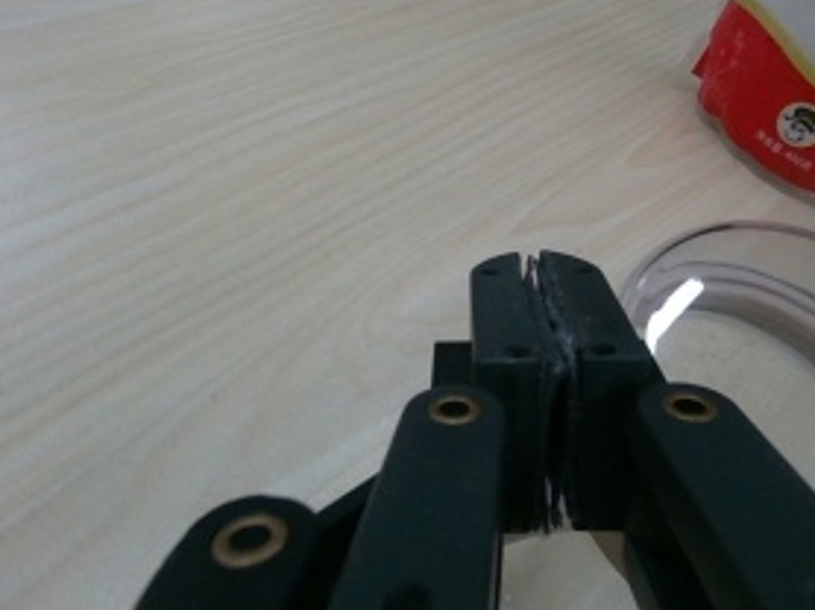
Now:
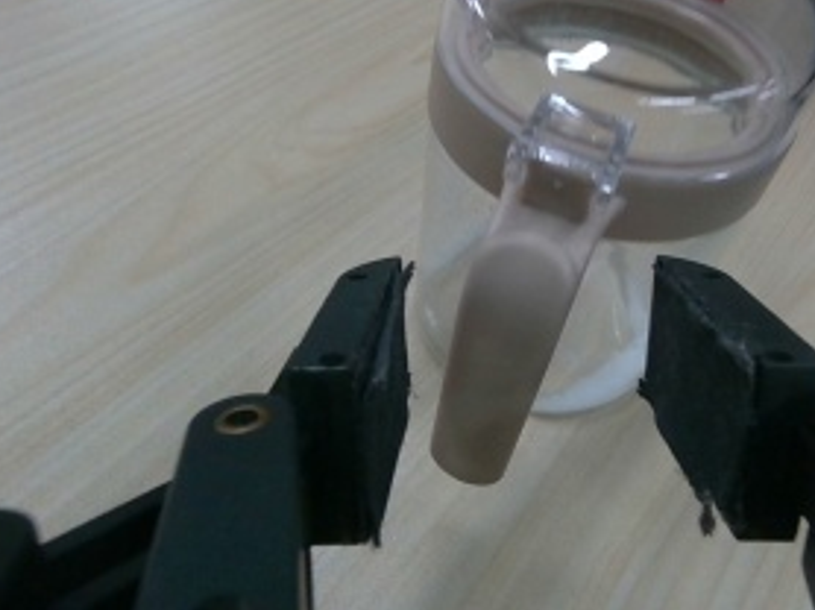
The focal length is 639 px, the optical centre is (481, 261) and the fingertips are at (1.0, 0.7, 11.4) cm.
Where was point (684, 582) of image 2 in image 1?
out of view
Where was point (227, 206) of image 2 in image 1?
[308, 416]
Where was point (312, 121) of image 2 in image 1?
[404, 305]
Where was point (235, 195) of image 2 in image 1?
[318, 400]
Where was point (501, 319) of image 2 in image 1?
out of view
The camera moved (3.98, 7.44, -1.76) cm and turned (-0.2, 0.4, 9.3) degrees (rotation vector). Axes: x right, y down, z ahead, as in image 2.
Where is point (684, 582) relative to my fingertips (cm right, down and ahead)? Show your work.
Match in image 1: out of view, so can't triangulate
Estimated depth: about 15.7 cm
Right of the camera = (x - centre x) * depth / focal length = (684 - 481) * 15.7 / 639 = 5.0 cm
Down from the camera = (y - centre y) * depth / focal length = (582 - 261) * 15.7 / 639 = 7.9 cm
From the fingertips = (right, down, depth) - fingertips = (5.0, 7.9, 15.7) - (1.0, 0.7, 11.4) = (4.0, 7.2, 4.3) cm
Between the fingers? no
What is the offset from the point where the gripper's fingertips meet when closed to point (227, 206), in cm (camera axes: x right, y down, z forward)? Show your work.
Match in image 1: (308, 416)
Lens distortion: small
Corrected for the turn = (308, 416) rotated by (0.2, -0.4, -9.3) degrees = (331, 440)
Shift in y = 440 - 206 = 234 px
Pixels from centre = 440 - 261 = 179 px
Depth = (focal length * move down - pixels from centre * move ahead) / shift = (639 * 7.44 - 179 * (-1.76)) / 234 = (4754.16 - (-315.04)) / 234 = 5069.2 / 234 = 21.7 cm
Right of the camera = (x - centre x) * depth / focal length = (227 - 481) * 21.7 / 639 = -8.6 cm
Down from the camera = (y - centre y) * depth / focal length = (206 - 261) * 21.7 / 639 = -1.9 cm
From the fingertips = (right, down, depth) - fingertips = (-8.6, -1.9, 21.7) - (1.0, 0.7, 11.4) = (-9.6, -2.6, 10.3) cm
Between the fingers? no
